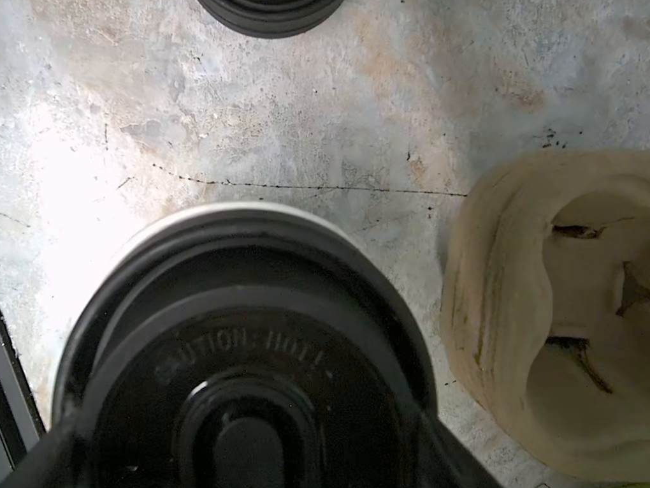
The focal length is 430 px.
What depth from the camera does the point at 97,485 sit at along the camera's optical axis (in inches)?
3.13

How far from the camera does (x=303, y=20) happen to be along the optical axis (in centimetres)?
18.0

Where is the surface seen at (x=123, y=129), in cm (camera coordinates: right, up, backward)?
(-9.6, 5.1, -18.8)

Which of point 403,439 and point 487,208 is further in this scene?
point 487,208

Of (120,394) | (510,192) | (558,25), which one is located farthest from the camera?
(558,25)

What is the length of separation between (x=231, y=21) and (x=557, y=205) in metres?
0.142

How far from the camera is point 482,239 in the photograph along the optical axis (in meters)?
0.171

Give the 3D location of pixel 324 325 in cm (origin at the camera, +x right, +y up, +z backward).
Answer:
(-0.1, -1.3, -8.2)

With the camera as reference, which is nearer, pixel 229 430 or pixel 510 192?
pixel 229 430

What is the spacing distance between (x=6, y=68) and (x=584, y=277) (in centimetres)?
27.3

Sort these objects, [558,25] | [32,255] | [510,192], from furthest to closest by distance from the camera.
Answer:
[558,25] → [32,255] → [510,192]

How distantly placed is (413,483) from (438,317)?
0.494 ft

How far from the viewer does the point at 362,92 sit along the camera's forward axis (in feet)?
0.687

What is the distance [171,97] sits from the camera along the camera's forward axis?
0.190 metres

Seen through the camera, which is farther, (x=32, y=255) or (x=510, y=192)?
(x=32, y=255)

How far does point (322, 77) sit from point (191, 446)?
0.167 metres

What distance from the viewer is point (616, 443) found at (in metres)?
0.177

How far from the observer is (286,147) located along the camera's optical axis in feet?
0.679

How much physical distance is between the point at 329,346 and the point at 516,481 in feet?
0.749

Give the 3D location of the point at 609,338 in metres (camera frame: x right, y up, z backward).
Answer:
(0.117, -0.035, -0.215)

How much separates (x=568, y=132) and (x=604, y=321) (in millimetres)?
85

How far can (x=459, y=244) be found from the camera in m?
0.184

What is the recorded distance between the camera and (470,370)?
0.590 ft
